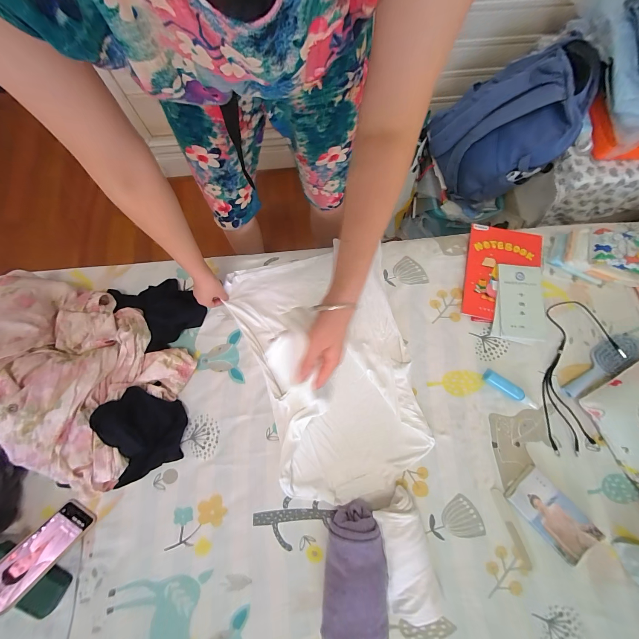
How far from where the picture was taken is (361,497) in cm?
60.7

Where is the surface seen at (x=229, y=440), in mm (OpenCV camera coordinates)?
(-206, 278, 634)

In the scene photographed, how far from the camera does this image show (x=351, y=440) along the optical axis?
2.059 ft

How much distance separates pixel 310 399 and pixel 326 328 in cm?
10.2

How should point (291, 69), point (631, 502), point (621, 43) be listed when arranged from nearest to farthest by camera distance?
point (291, 69) → point (631, 502) → point (621, 43)

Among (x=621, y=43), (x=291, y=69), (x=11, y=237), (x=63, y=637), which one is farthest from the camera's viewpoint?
(x=11, y=237)

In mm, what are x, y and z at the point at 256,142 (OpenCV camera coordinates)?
(-138, -387, 603)

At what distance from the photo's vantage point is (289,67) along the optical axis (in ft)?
0.833

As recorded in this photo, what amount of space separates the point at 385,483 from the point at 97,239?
1.522 meters

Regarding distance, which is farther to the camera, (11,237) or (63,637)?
(11,237)

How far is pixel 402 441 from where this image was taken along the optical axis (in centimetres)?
61.7

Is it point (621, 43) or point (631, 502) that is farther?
point (621, 43)

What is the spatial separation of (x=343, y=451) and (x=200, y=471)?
32.4 cm

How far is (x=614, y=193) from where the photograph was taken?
0.809 metres

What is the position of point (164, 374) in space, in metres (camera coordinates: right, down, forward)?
(-0.352, 0.125, 0.627)

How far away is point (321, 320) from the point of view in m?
0.369

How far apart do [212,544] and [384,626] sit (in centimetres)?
36.2

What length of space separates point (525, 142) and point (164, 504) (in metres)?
1.298

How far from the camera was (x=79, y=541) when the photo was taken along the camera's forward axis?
57.0 cm

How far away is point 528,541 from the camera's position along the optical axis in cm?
58.2

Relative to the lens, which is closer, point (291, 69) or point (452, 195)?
point (291, 69)

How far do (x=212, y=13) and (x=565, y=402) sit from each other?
0.894 m

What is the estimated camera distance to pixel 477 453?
2.060ft
